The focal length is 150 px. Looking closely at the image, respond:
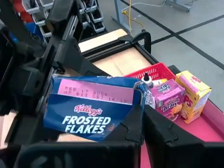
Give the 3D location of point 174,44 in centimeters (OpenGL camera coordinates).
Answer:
(82.4, 51.8, -191.7)

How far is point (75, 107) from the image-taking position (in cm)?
11.5

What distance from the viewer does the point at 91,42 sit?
0.73m

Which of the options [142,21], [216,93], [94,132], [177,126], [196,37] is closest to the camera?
[177,126]

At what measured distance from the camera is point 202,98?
0.30 metres

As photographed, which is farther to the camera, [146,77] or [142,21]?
[142,21]

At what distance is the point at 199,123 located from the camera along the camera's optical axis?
14.73 inches

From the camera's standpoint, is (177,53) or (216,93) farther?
(177,53)

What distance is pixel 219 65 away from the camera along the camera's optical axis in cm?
152.8

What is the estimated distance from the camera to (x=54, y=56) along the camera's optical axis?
151 millimetres

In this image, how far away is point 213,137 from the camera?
343 mm

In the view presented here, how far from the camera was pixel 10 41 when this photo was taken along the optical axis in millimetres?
122

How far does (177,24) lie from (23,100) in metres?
2.55

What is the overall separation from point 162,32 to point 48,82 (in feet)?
7.50

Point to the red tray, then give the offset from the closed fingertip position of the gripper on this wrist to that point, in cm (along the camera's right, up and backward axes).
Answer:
(160, 72), offset (14.0, 5.7, -38.3)

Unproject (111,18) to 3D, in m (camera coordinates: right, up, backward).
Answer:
(0.002, 1.179, -2.717)

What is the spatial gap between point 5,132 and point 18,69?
17.73 inches

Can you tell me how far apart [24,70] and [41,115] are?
0.04 m

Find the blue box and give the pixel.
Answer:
[93, 110]
